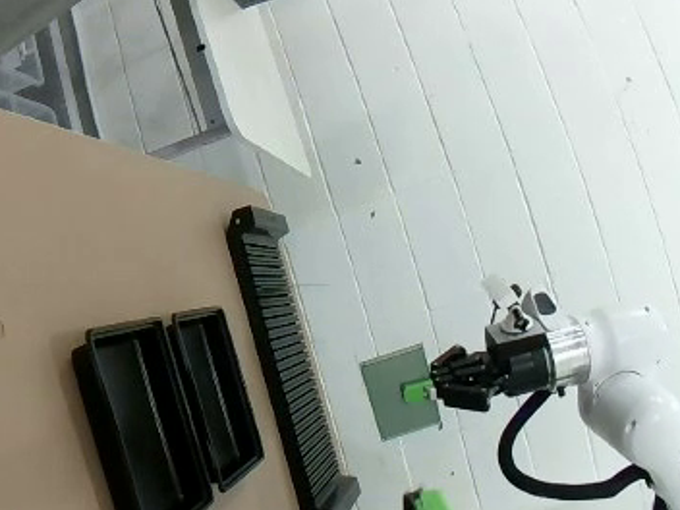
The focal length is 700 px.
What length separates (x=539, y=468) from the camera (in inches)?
79.59

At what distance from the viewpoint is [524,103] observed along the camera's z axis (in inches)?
79.57

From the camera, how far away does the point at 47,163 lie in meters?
0.582

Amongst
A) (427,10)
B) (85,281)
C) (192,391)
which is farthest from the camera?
(427,10)

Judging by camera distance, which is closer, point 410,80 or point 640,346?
point 640,346

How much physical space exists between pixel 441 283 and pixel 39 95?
1.430 metres

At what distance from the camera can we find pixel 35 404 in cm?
46.8

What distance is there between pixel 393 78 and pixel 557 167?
0.564 m

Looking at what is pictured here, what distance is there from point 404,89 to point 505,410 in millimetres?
1011

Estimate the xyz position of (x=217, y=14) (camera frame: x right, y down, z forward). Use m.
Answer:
(-0.238, -0.493, 1.357)

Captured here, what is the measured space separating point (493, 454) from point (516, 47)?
4.013 ft

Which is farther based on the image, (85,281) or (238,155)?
(238,155)

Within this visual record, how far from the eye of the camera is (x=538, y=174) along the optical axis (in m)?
2.005

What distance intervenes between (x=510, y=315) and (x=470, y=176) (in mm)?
1280

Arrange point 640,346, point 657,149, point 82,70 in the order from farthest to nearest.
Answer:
1. point 82,70
2. point 657,149
3. point 640,346

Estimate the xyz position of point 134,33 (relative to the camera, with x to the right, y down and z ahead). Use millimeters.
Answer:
(-735, -827, 2416)

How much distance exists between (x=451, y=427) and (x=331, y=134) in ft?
3.168

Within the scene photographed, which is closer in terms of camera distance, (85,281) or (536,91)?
(85,281)

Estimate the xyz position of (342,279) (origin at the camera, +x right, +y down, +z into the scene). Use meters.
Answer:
(0.010, 0.073, 2.137)

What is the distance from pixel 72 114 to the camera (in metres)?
2.314

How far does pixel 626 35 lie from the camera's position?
6.401ft

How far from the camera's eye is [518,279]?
6.599 ft

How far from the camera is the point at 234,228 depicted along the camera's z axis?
3.224ft
